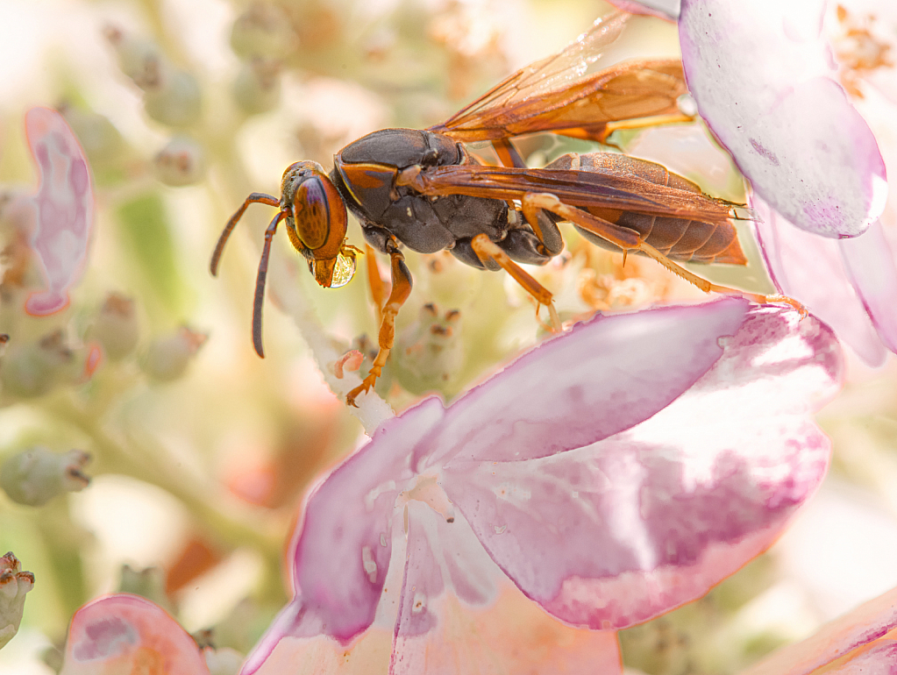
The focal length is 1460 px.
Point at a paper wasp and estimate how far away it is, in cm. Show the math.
Pixel: (511, 192)
Edge pixels: (220, 241), (736, 205)
Apparent size = √((736 − 220)² + (241 − 205)²) = 517 px
Physical size ≈ 2.4 cm
Distance = focal length × physical size ÷ apparent size = 1460 × 2.4 ÷ 517 = 6.8 cm
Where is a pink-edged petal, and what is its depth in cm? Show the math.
Pixel: (664, 485)
Edge pixels: (510, 577), (839, 380)
Apparent size = √((839 − 510)² + (577 − 380)²) = 383 px
Physical size ≈ 1.4 cm
Distance = focal length × physical size ÷ apparent size = 1460 × 1.4 ÷ 383 = 5.3 cm
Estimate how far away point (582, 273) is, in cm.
7.2
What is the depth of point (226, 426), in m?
0.09
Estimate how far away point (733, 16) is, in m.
0.06
